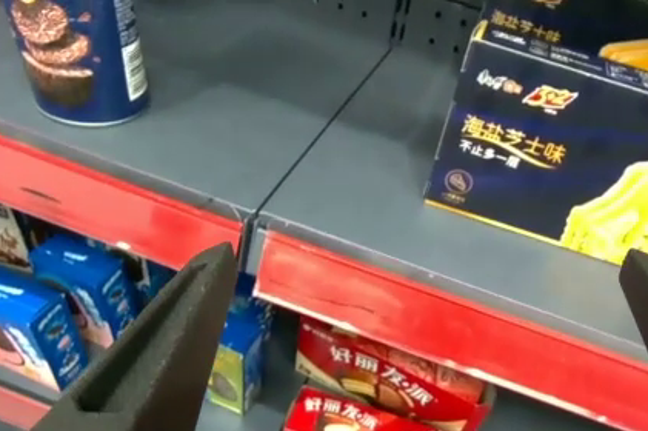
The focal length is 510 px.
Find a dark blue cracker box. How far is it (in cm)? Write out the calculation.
Location: (76, 267)
Edge pixels: (70, 298), (119, 260)
Span in the image = sqrt((119 - 70)**2 + (298 - 260)**2) = 62 px
Actual span ~ 6.9 cm
Distance from the camera = focal length * actual span / span in the image = 510 * 6.9 / 62 = 56.8 cm
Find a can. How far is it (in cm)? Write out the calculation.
Location: (76, 33)
Edge pixels: (24, 68), (139, 47)
Span in the image = sqrt((139 - 24)**2 + (68 - 47)**2) = 117 px
Actual span ~ 6.6 cm
Distance from the camera = focal length * actual span / span in the image = 510 * 6.6 / 117 = 28.8 cm
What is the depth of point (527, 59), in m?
0.265
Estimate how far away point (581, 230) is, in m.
0.324
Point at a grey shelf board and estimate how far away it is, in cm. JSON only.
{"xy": [256, 68], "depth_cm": 41.1}
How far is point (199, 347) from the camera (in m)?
0.102
